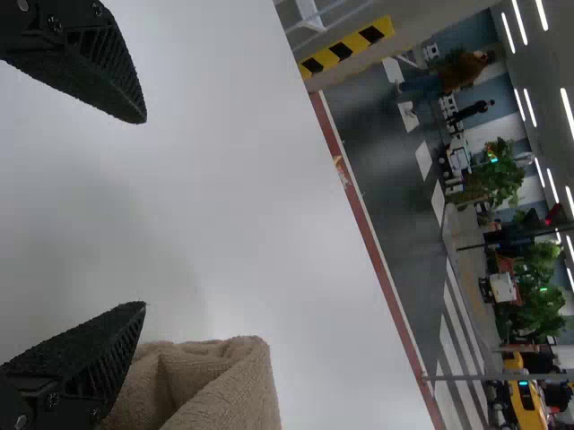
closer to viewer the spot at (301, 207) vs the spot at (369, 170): the spot at (301, 207)
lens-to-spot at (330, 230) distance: 20.5 inches
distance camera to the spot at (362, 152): 145.1 inches
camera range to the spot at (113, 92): 5.8 inches
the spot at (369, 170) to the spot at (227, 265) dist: 139.4 inches
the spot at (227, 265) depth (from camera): 12.8 inches
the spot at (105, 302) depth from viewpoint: 8.7 inches
